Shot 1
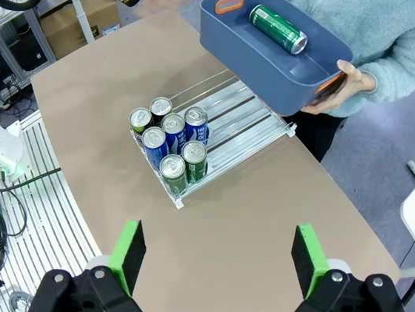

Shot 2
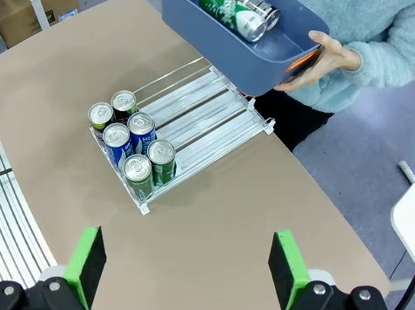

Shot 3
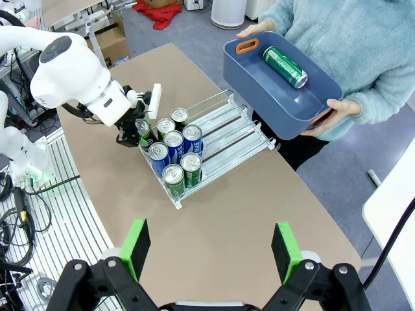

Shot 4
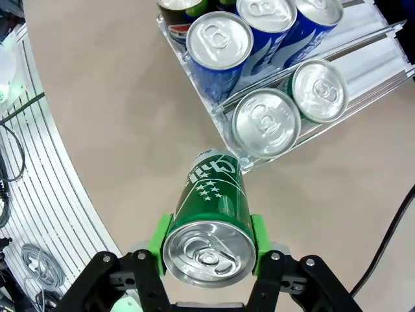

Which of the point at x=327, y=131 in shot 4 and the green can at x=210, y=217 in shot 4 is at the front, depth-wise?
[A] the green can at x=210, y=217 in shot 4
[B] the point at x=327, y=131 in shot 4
A
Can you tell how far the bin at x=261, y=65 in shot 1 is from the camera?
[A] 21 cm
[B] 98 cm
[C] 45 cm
C
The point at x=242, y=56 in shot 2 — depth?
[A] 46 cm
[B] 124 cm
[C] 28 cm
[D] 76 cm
A
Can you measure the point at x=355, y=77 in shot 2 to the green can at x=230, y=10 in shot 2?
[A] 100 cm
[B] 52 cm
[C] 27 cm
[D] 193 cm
C
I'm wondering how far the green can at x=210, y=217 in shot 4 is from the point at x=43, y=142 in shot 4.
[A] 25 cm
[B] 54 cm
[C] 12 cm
B
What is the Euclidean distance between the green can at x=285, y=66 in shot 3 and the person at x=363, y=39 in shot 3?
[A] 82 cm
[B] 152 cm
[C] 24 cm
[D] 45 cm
C
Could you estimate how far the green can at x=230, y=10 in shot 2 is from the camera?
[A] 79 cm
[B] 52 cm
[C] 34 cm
B
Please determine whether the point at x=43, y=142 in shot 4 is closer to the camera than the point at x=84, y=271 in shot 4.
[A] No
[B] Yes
A
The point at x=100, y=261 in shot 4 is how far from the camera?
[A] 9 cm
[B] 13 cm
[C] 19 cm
A
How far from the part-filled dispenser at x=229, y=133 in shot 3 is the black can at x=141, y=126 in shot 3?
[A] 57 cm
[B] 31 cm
B
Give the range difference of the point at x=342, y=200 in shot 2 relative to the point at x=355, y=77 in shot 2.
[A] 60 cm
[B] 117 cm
B
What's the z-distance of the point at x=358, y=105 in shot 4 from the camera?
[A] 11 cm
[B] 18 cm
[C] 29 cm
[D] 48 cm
C
